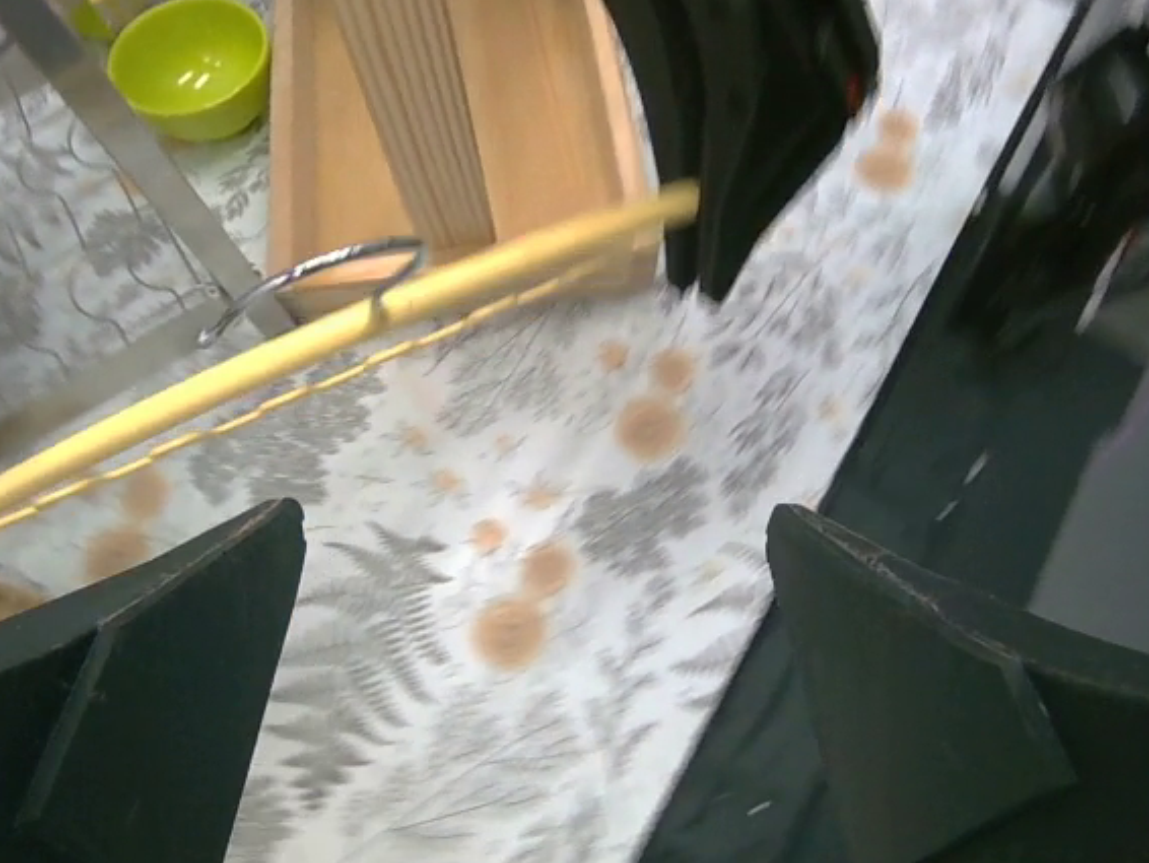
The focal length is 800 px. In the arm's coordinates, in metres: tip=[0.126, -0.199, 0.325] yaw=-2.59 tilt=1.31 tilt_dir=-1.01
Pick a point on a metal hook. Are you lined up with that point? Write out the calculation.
Metal hook: at (230, 317)
Going straight down, the gripper lands at: (549, 697)
Error right in the image ≈ -0.178 m
Error up in the image ≈ 0.190 m
Image right, in the arm's axes = (cos(yaw), sin(yaw)) = (cos(-2.59), sin(-2.59)) = (-0.852, -0.524)
Image up, in the arm's axes = (-sin(yaw), cos(yaw)) = (0.524, -0.852)
Move = error right · image right + error up · image up = -0.178 · (-0.852, -0.524) + 0.190 · (0.524, -0.852) = (0.251, -0.069) m
Goal = tip + move = (0.126, -0.199) + (0.251, -0.069) = (0.377, -0.268) m
Distance to move = √(0.251² + (-0.069)²) = 0.260 m
Lined up (within 0.02 m)? 0.260 ≥ 0.02, so no
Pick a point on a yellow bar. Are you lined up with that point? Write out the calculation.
Yellow bar: at (524, 260)
Going straight down, the gripper lands at: (549, 697)
Error right in the image ≈ -0.005 m
Error up in the image ≈ 0.102 m
Image right, in the arm's axes = (cos(yaw), sin(yaw)) = (cos(-2.59), sin(-2.59)) = (-0.852, -0.524)
Image up, in the arm's axes = (-sin(yaw), cos(yaw)) = (0.524, -0.852)
Move = error right · image right + error up · image up = -0.005 · (-0.852, -0.524) + 0.102 · (0.524, -0.852) = (0.058, -0.084) m
Goal = tip + move = (0.126, -0.199) + (0.058, -0.084) = (0.184, -0.283) m
Distance to move = √(0.058² + (-0.084)²) = 0.102 m
Lined up (within 0.02 m)? 0.102 ≥ 0.02, so no
